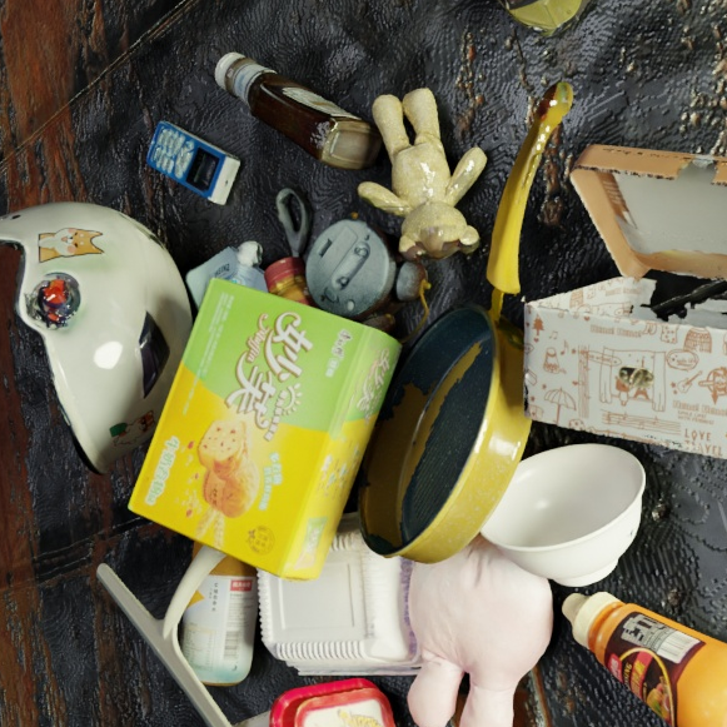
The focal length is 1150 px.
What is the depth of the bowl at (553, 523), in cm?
80.3
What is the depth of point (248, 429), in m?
0.896
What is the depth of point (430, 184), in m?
0.898
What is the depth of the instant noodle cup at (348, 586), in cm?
96.9
